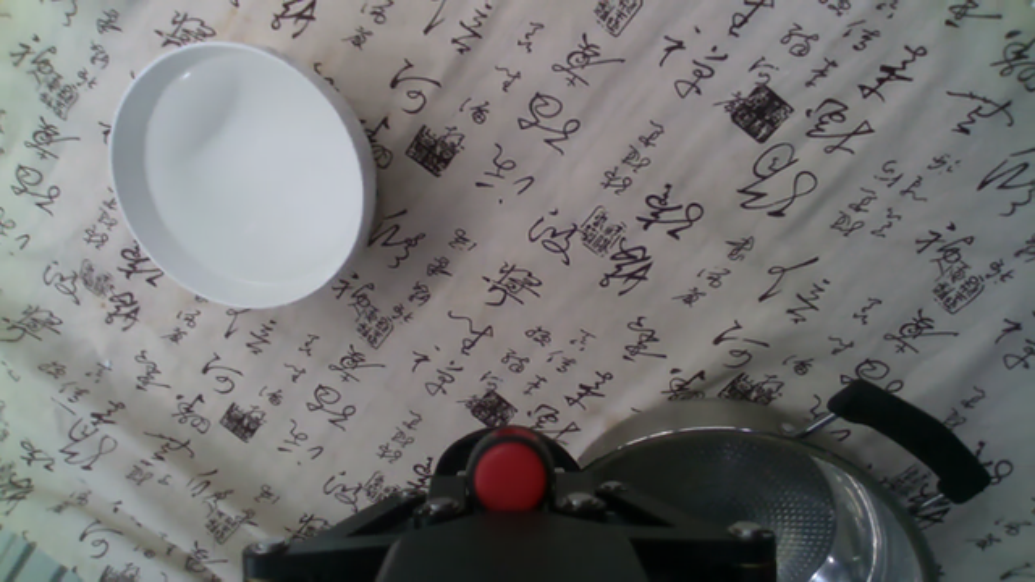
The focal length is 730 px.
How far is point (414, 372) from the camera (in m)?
0.610
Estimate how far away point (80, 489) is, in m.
0.699
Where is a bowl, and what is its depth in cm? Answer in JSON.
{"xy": [243, 160], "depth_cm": 54.5}
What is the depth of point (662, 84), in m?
0.502
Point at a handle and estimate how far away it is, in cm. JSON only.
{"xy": [864, 404], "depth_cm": 44.0}
